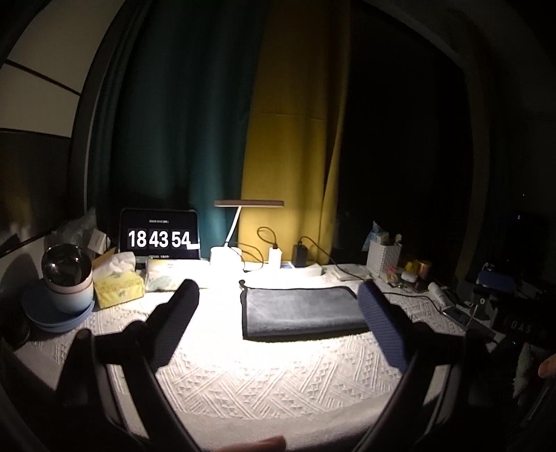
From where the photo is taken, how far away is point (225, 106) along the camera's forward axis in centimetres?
56.7

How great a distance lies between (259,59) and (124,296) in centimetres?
76.5

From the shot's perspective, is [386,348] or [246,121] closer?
[386,348]

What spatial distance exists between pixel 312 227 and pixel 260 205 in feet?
0.985

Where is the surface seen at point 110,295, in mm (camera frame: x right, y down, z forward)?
(-351, 149, 329)

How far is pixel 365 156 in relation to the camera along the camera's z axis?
731 millimetres

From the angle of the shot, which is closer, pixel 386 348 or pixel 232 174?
pixel 386 348

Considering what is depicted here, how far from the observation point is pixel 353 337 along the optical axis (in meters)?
0.382

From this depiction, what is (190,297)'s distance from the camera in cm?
9.0

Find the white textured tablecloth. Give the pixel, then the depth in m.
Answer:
(264, 376), 0.275 m

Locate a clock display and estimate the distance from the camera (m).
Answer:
(159, 236), 0.557 m

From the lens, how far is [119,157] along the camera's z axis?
0.524 metres

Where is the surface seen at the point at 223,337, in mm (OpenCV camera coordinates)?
(-101, 212, 353)

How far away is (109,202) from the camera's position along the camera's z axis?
537mm

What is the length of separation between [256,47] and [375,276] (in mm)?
904

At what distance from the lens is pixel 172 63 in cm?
48.5

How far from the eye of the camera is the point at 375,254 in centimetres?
71.7

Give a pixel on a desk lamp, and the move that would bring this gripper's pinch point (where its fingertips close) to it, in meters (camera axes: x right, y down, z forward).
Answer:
(248, 205), offset (-0.060, -0.077, 0.321)

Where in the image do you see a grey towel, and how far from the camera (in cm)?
[301,311], 45.8 cm

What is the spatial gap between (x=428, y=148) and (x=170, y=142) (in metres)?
1.132

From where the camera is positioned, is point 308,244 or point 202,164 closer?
point 202,164
